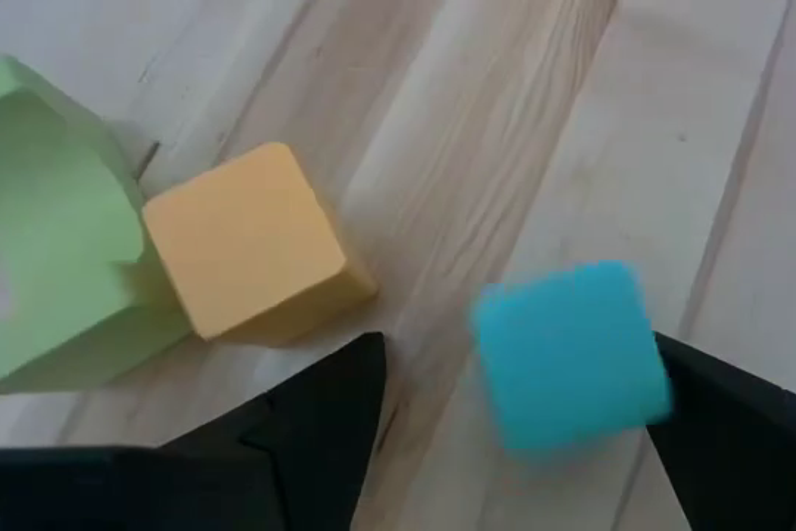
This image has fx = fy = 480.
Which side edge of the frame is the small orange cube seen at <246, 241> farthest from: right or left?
right

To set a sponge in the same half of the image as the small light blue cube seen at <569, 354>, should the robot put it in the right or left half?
right

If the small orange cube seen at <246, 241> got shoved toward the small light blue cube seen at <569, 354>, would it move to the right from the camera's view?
yes

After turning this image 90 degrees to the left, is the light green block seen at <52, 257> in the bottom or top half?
bottom

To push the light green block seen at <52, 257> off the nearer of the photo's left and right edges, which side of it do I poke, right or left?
right

